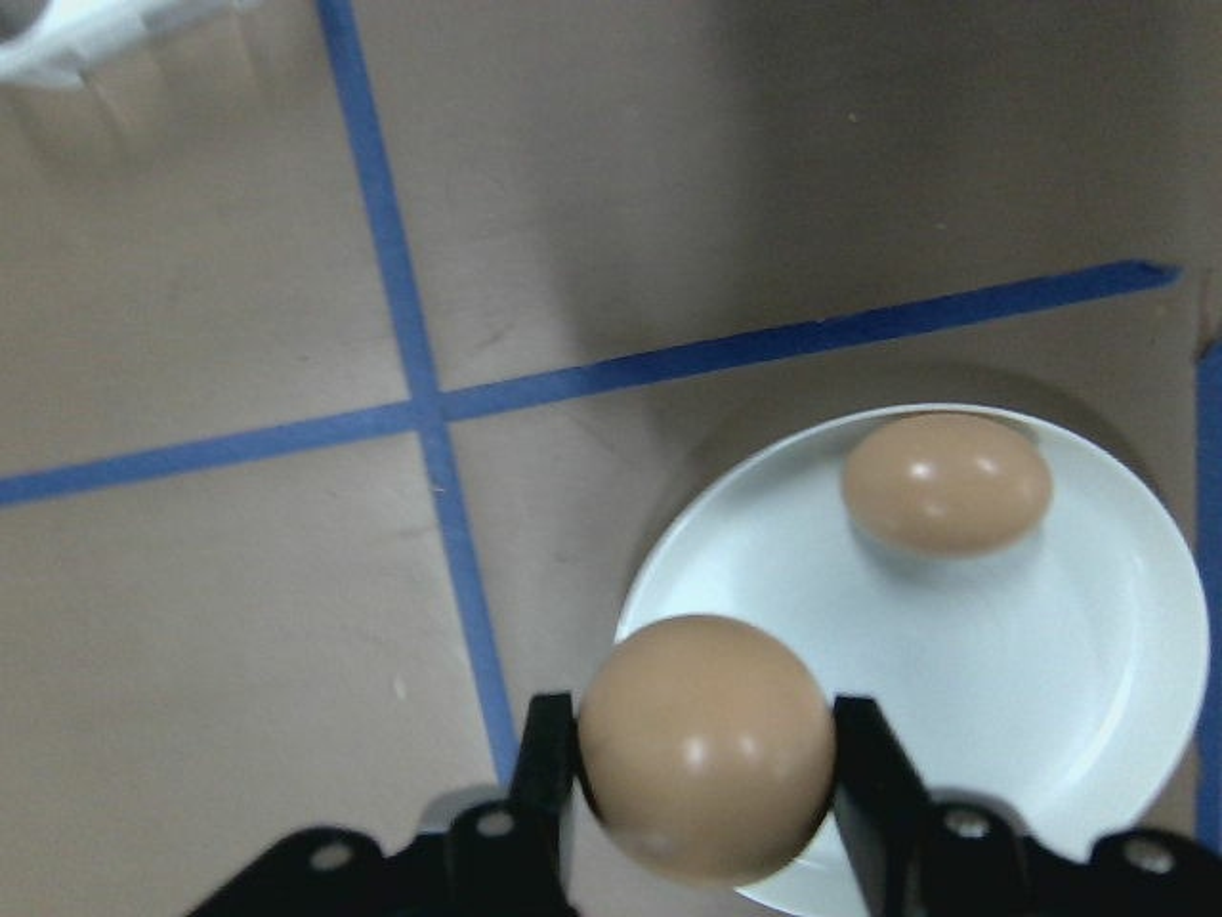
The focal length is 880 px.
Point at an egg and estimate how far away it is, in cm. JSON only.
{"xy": [707, 746], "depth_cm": 13.1}
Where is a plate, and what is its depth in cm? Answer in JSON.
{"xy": [1070, 669], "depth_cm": 28.8}
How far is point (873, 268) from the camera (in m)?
0.26
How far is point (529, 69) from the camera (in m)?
0.25
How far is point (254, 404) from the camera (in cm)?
27.9
